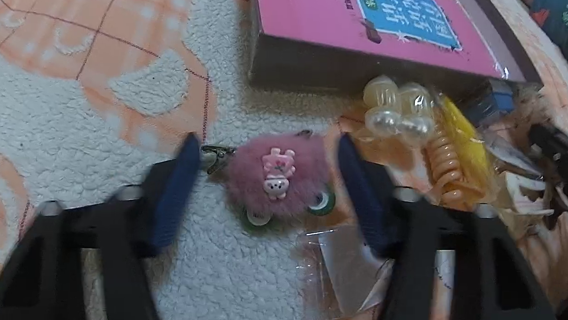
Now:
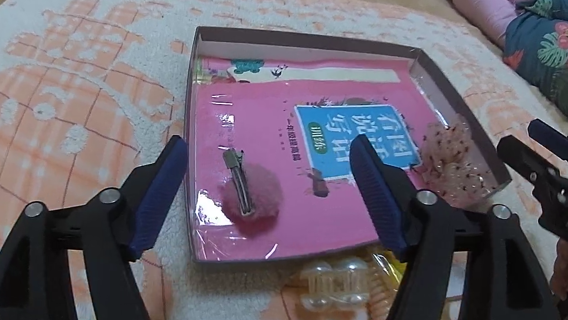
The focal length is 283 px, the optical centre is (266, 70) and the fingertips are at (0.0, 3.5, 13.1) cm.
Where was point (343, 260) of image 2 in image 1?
[407, 83]
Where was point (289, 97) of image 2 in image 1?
out of view
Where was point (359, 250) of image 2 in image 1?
[419, 81]
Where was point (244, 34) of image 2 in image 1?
out of view
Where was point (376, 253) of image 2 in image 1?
[434, 89]
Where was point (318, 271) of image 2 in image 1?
[385, 84]
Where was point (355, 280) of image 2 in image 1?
[421, 103]
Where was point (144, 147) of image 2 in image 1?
out of view
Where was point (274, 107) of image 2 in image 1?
out of view
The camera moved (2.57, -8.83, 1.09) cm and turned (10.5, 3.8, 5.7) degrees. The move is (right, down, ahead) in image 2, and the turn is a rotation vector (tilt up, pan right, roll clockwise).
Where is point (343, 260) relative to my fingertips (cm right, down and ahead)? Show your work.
Same point in image 1: (407, 83)
Lens distortion: too large to triangulate
Depth ≈ 13.8 cm
Right of the camera ≈ 4.6 cm
Down from the camera ≈ 11.5 cm
From the fingertips = (right, down, depth) - fingertips = (4.6, 11.5, 13.8) - (0.0, 3.5, 13.1) = (4.6, 8.0, 0.7) cm
Between the fingers? no
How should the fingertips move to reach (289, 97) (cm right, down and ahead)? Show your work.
Same point in image 1: out of view, so can't triangulate
Depth ≈ 28.2 cm
Right of the camera = (x - centre x) · depth / focal length = (289 - 266) · 28.2 / 283 = 2.3 cm
Down from the camera = (y - centre y) · depth / focal length = (97 - 70) · 28.2 / 283 = 2.7 cm
From the fingertips = (right, down, depth) - fingertips = (2.3, 2.7, 28.2) - (0.0, 3.5, 13.1) = (2.3, -0.8, 15.1) cm
Between the fingers? no
